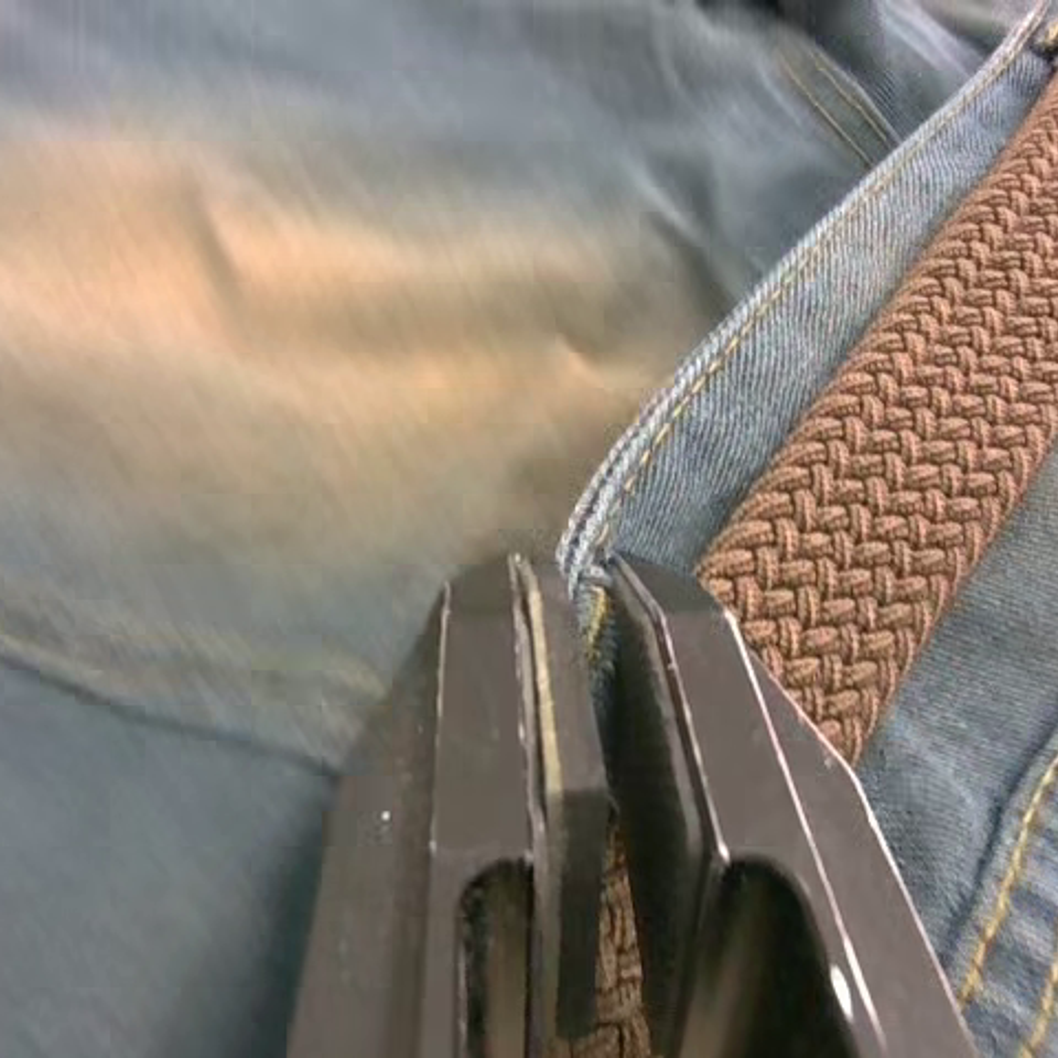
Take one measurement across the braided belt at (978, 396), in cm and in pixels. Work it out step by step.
Real size ≈ 2.7 cm
Edges: (871, 328), (1051, 442)
Size in the image = √((1051 - 871)² + (442 - 328)²) = 213 px
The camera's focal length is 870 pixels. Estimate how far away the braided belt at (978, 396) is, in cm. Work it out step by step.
Depth = focal length · real size / size in the image = 870 · 2.7 / 213 = 11.0 cm
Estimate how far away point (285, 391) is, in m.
0.109
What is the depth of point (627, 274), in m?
0.130
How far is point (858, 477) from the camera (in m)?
0.104
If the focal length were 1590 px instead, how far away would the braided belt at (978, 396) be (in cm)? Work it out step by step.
Depth = focal length · real size / size in the image = 1590 · 2.7 / 213 = 20.2 cm
